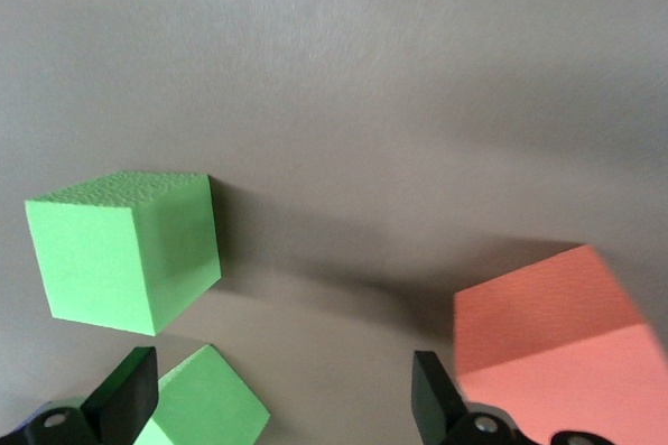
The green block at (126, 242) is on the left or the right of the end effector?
left

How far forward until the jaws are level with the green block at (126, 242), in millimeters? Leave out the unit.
19

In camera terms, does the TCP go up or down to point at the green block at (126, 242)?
up

